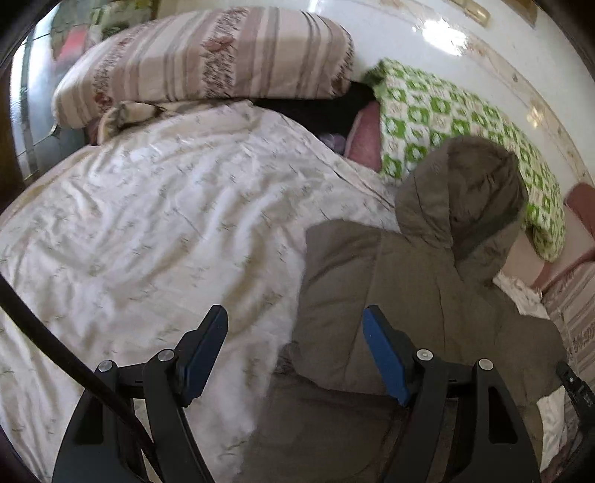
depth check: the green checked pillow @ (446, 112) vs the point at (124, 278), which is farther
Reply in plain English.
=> The green checked pillow @ (446, 112) is the more distant one.
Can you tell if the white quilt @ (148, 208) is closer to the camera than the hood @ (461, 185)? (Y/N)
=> Y
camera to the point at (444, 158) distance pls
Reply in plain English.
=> Its depth is about 25.2 centimeters.
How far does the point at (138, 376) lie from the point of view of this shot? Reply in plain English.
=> It's about 5.9 centimeters away.
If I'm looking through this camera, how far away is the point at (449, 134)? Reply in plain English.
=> The point at (449, 134) sits about 32.5 centimeters away.
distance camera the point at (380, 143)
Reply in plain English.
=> Around 39.3 centimeters.
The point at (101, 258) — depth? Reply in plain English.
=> The point at (101, 258) sits about 17.4 centimeters away.
